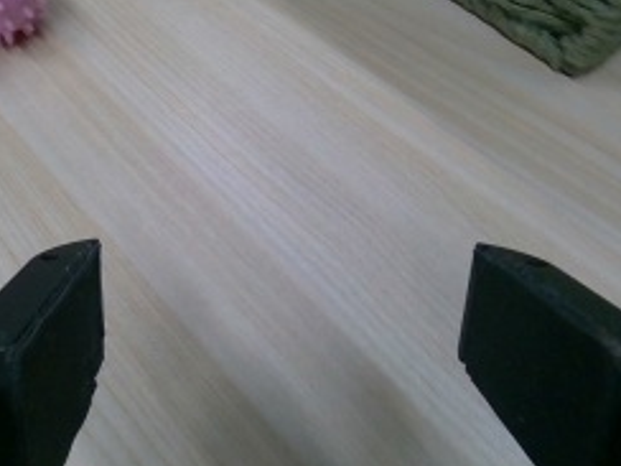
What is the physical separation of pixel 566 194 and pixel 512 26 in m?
0.057

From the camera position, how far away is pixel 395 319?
0.140 metres

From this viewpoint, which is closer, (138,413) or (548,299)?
(548,299)

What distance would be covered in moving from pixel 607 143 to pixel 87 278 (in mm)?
148

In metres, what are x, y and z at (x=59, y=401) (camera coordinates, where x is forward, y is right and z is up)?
(0.072, -0.035, -0.023)

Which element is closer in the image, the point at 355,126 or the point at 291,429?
the point at 291,429

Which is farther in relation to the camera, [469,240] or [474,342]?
[469,240]

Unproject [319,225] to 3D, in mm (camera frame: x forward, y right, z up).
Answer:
(150, 2, 2)

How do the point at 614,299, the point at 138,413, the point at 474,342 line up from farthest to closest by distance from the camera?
the point at 614,299 > the point at 138,413 > the point at 474,342

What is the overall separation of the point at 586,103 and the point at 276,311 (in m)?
0.111

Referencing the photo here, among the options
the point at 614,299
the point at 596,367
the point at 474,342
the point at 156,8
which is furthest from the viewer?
the point at 156,8

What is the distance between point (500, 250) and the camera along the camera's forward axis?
0.321 feet

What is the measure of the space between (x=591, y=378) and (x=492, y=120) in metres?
0.109

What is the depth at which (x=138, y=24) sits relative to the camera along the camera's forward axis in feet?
0.581

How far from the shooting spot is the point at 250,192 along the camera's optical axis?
0.500 ft

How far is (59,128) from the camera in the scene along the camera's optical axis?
0.157 metres

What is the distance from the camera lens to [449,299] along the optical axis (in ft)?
0.471

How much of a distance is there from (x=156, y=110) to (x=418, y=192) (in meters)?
0.080

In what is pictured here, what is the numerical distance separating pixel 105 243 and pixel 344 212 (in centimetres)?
6.5

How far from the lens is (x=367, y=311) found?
0.140 meters

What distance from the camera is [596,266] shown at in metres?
0.151

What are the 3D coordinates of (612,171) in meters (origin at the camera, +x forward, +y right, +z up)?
(0.164, 0.081, 0.017)

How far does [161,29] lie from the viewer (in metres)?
0.176
